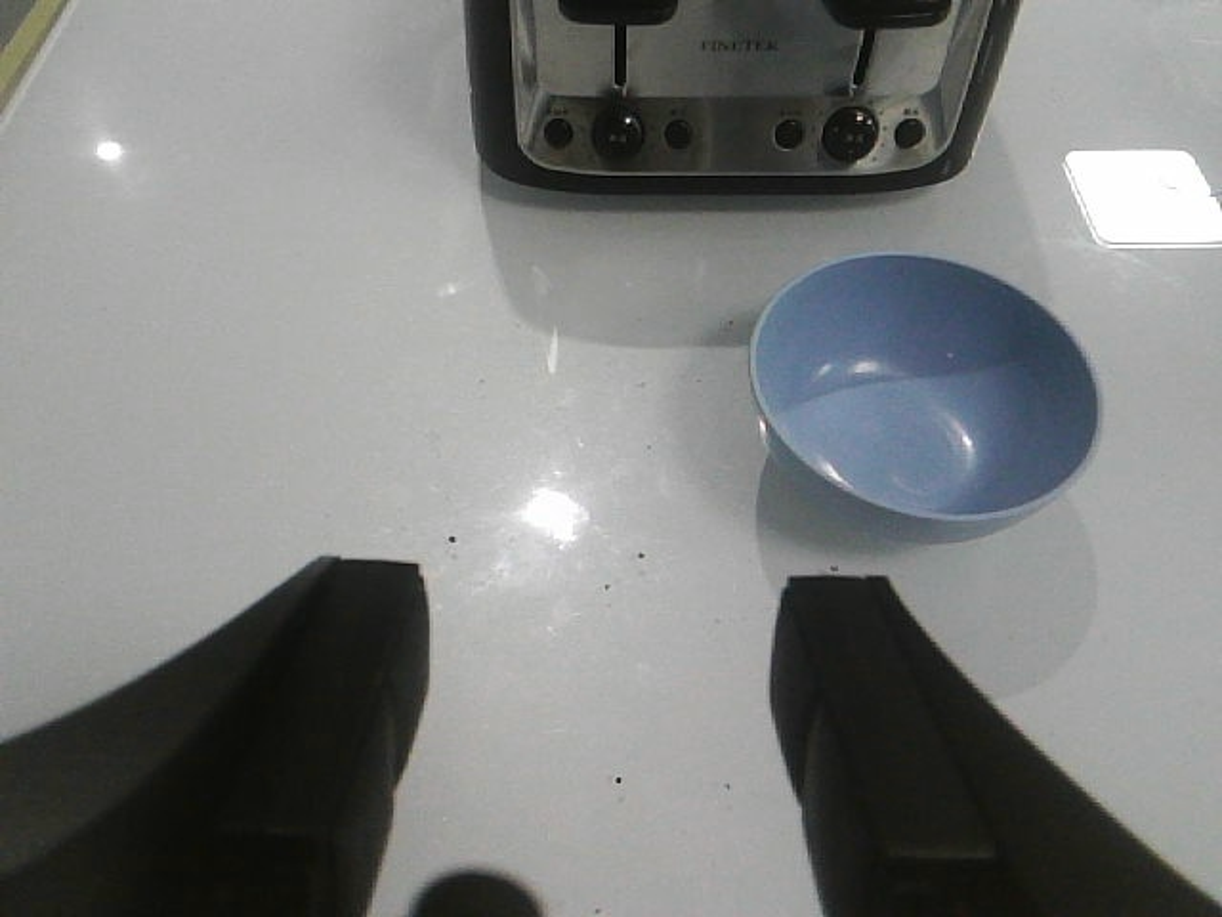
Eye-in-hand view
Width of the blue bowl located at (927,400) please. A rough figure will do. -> 13 cm
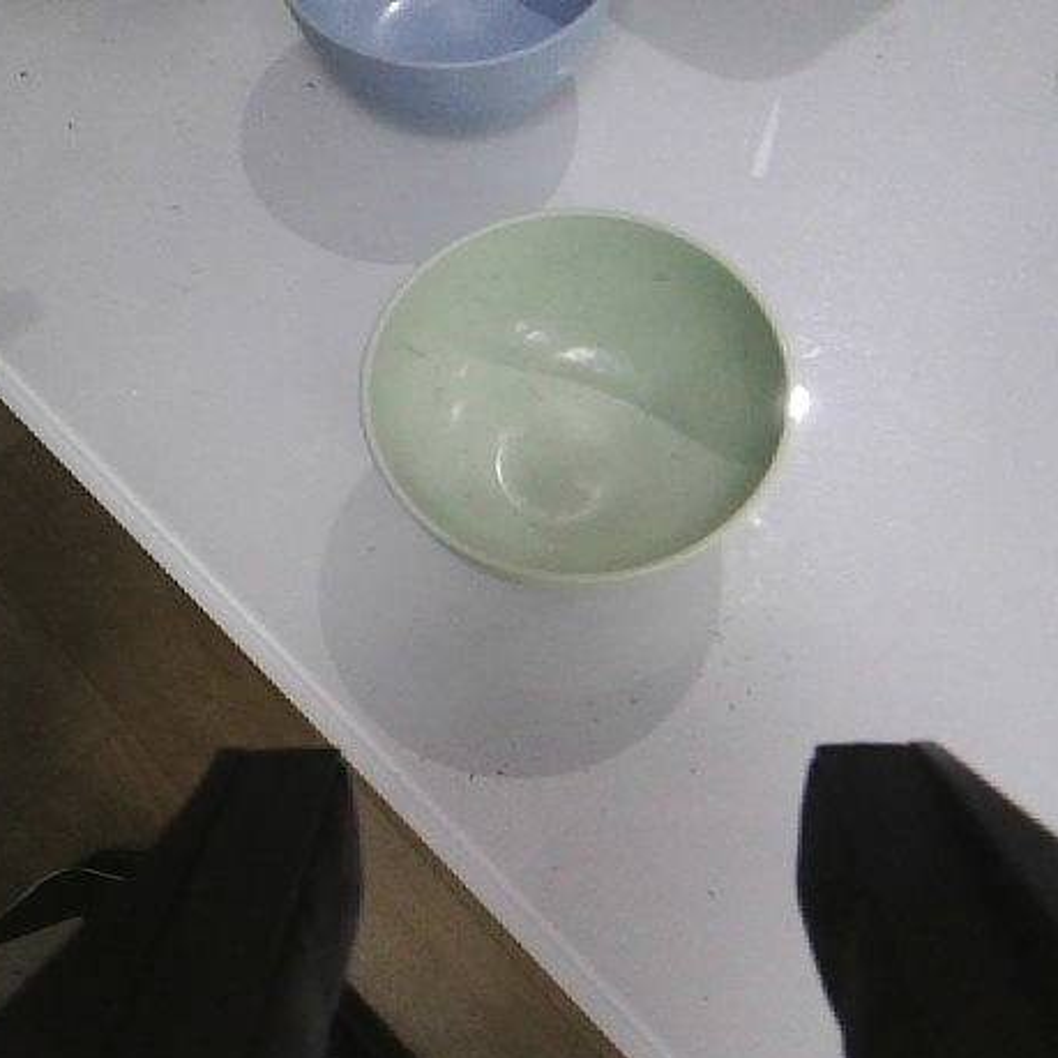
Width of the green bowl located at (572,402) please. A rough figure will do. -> 13 cm
